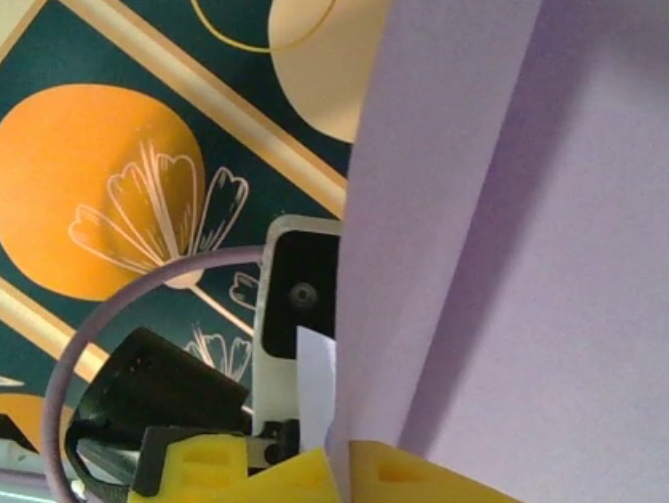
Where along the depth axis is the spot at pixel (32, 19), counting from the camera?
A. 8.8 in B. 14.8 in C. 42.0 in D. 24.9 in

D

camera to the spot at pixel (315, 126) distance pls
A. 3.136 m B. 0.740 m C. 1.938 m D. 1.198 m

B

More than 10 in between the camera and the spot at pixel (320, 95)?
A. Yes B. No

A

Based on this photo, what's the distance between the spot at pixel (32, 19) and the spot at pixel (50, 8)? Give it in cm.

2.2 cm

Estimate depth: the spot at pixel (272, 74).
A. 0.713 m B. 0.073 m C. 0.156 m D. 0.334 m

A

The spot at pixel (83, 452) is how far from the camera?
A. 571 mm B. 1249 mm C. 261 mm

C

